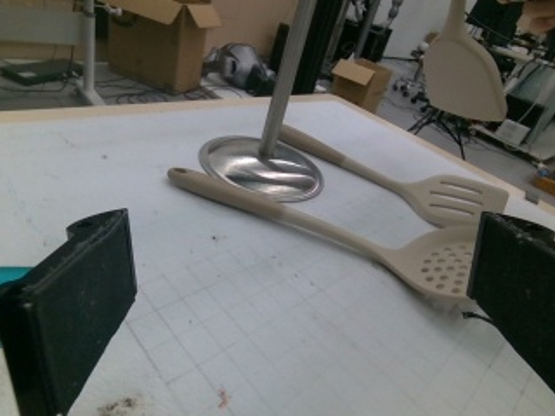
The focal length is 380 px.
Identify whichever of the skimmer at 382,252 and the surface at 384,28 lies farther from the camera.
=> The surface at 384,28.
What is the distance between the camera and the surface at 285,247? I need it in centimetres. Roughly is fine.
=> 33 cm.
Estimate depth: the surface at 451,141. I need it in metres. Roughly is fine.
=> 3.02 m.
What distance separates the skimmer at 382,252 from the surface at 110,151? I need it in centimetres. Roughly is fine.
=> 29 cm.
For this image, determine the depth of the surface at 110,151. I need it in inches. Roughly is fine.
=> 15 in.
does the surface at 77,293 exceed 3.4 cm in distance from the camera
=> Yes.
